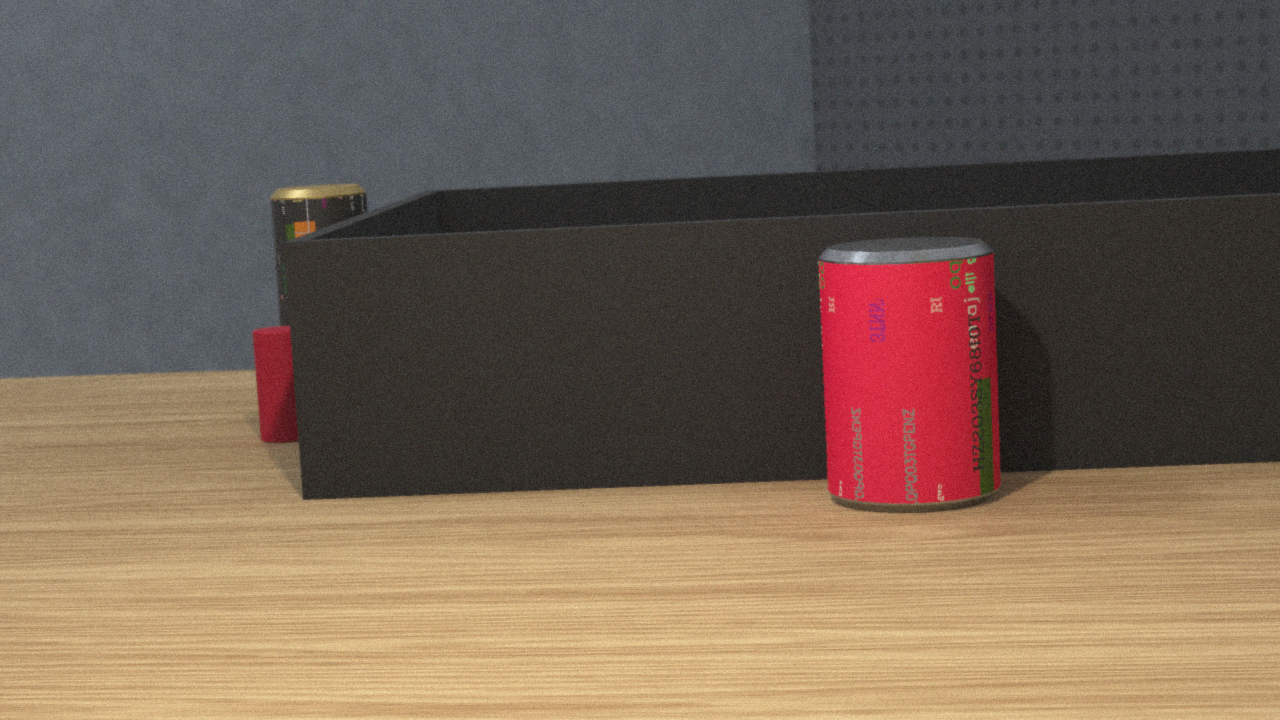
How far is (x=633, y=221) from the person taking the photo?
4.507 feet

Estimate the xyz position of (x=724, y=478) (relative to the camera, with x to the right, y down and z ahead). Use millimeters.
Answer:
(39, 54, 996)

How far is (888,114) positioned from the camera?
17.823 feet

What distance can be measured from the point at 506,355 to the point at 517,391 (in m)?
0.017

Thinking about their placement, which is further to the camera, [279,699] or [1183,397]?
[1183,397]

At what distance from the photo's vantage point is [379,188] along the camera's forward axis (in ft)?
15.523

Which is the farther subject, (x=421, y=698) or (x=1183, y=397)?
(x=1183, y=397)

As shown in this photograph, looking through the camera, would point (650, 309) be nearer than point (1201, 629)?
No

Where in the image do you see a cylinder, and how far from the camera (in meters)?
[275, 384], 1.170 meters

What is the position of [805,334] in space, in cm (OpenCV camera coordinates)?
(7.5, -1.2, 98.4)

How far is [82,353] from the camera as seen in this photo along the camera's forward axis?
14.054 ft

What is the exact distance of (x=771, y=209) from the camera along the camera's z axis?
1367 millimetres

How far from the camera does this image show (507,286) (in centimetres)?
99.0

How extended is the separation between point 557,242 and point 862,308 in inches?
6.21

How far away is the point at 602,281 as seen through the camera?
98.7cm

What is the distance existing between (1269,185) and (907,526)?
56.6 centimetres

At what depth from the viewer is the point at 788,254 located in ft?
3.214

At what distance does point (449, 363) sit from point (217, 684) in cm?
31.4
